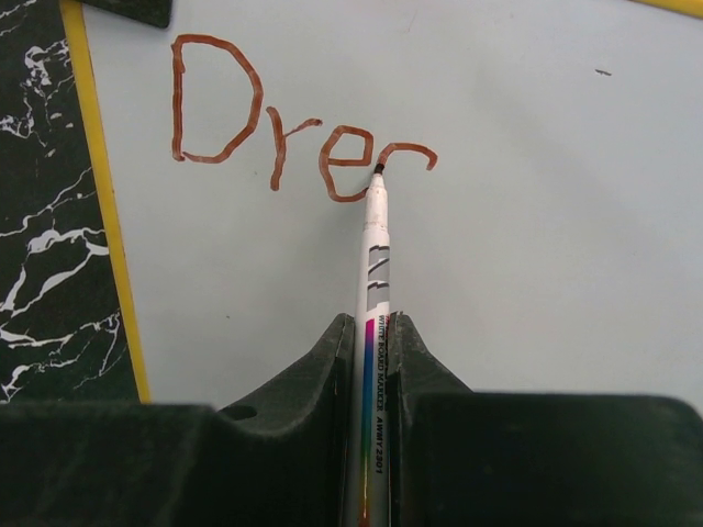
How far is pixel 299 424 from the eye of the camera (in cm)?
6.6

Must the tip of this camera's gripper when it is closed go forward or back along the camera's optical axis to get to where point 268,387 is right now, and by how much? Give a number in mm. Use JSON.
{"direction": "back", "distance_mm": 57}

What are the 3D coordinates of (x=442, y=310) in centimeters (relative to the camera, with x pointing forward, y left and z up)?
(22.9, -4.5, -2.3)

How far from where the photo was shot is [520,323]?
231 mm

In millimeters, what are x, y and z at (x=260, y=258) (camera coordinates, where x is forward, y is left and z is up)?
(220, 40, 2)

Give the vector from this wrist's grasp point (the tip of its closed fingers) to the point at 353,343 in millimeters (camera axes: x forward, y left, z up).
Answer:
(-22, 6, -2)

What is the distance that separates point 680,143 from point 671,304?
87 millimetres

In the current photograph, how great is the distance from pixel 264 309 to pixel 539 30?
0.17 meters

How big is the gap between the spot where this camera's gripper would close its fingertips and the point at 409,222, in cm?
6.5

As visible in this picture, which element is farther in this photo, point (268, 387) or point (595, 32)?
point (595, 32)

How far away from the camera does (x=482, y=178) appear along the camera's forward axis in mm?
185

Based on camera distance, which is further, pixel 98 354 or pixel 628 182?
pixel 98 354

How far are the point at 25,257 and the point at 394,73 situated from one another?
29.6 cm

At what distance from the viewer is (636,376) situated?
0.819 feet

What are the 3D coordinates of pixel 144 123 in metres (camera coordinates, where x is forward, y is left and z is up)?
(0.186, 0.077, 0.052)

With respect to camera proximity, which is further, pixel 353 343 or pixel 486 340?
pixel 486 340

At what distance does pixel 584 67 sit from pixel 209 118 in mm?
135

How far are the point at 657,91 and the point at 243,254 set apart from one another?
177 millimetres

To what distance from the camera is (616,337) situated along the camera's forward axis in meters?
0.23

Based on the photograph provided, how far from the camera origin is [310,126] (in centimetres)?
17.9

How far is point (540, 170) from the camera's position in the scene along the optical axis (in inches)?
7.08

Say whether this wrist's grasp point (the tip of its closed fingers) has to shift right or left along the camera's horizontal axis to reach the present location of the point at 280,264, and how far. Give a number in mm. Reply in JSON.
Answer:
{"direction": "left", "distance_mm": 38}

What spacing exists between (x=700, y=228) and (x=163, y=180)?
0.23 metres

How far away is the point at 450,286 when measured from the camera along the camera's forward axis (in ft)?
0.72

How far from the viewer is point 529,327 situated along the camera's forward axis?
0.23 m

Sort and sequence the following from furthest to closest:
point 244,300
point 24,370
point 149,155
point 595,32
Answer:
point 24,370 > point 244,300 > point 149,155 > point 595,32

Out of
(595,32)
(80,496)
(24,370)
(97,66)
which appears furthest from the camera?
(24,370)
